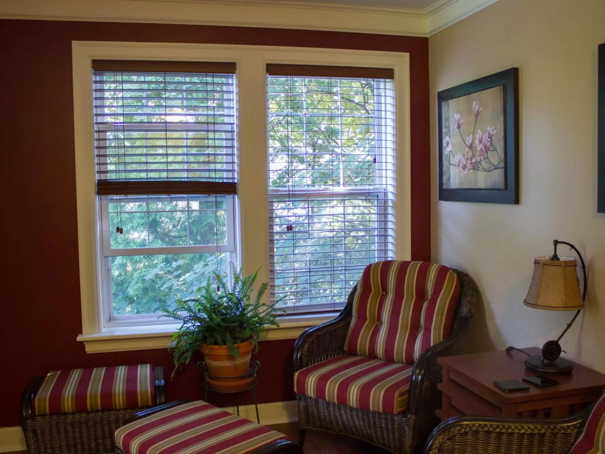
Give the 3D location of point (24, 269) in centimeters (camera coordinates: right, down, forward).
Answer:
(-154, 24, 307)

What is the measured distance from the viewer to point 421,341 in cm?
296

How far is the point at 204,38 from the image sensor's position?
3.19 m

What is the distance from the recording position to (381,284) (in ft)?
10.7

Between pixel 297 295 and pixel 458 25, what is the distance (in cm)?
184

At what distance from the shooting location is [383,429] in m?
2.65

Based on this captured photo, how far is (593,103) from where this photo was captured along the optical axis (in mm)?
2247

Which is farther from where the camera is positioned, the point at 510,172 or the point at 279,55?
the point at 279,55

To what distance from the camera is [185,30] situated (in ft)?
10.4

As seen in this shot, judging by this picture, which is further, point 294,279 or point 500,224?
point 294,279

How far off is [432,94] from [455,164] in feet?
1.78

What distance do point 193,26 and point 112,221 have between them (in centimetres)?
121

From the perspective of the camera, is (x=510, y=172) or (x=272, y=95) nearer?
(x=510, y=172)

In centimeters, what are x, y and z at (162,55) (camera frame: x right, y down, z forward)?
(-79, -97, 313)

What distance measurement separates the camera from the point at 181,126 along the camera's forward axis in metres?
3.22

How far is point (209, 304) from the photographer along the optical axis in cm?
291

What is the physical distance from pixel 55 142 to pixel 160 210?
68 centimetres

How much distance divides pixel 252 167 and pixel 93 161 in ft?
2.94

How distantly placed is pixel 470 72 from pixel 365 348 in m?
1.64

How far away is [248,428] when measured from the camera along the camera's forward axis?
2332 mm

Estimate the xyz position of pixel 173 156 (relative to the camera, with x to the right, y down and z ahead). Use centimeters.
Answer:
(-75, -41, 322)
